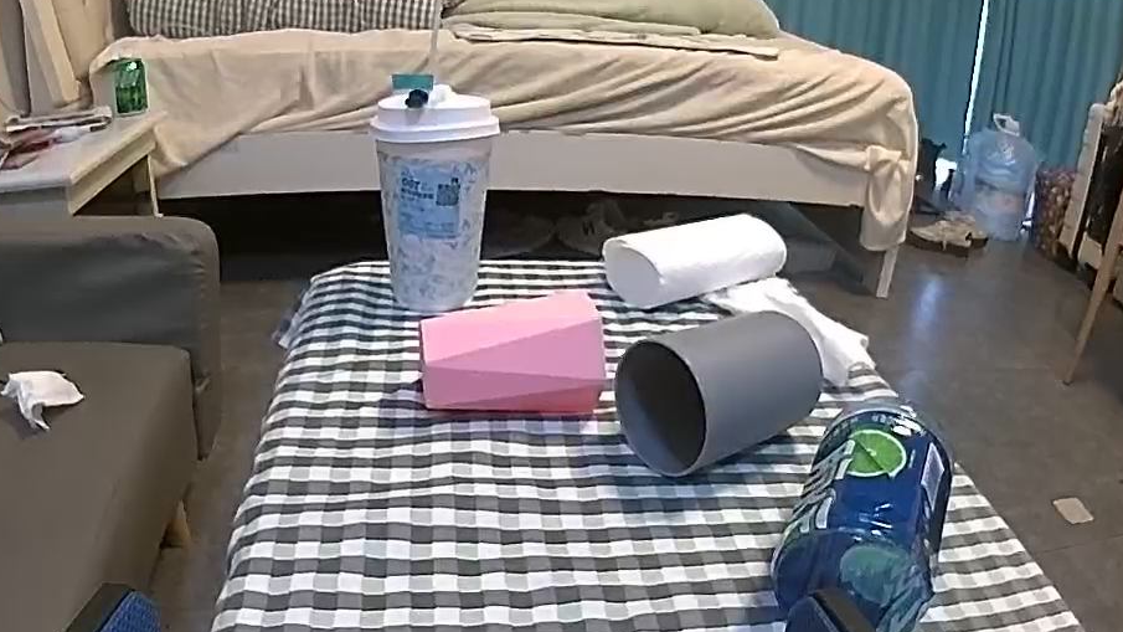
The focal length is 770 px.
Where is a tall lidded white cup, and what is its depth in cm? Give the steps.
Position in the image: (432, 205)
Opposite edges: (379, 170), (490, 154)
Apparent size = √((490 − 379)² + (170 − 154)²) = 112 px
Physical size ≈ 7.4 cm
Distance = focal length × physical size ÷ apparent size = 770 × 7.4 ÷ 112 = 50.9 cm
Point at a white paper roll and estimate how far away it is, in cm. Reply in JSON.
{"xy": [696, 260], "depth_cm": 54.5}
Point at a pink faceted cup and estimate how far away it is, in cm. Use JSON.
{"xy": [510, 365], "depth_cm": 40.2}
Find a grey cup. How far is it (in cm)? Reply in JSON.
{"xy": [715, 388], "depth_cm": 34.9}
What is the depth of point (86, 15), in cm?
147.4
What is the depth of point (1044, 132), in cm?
268.8
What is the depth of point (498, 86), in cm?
156.4
